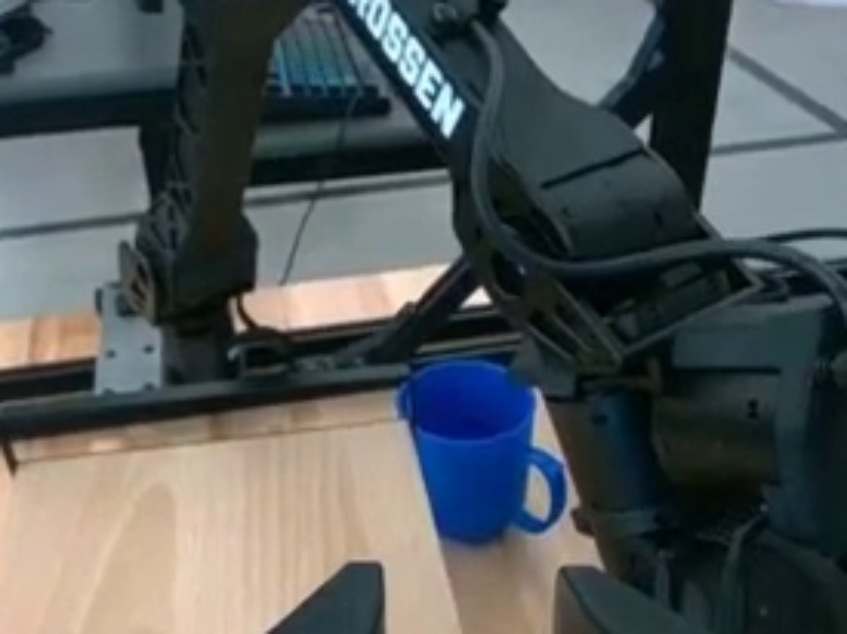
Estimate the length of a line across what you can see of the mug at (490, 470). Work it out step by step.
Actual size ≈ 11.6 cm
Edges: (457, 360), (509, 531)
Size in the image = √((509 - 457)² + (531 - 360)²) = 179 px
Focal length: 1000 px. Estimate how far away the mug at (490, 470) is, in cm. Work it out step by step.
Distance from the camera = focal length × actual size / size in the image = 1000 × 11.6 / 179 = 64.8 cm
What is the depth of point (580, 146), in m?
0.364
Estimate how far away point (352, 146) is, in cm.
101.8
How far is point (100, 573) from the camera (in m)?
0.435
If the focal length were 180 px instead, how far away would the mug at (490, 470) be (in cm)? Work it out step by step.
Distance from the camera = focal length × actual size / size in the image = 180 × 11.6 / 179 = 11.7 cm
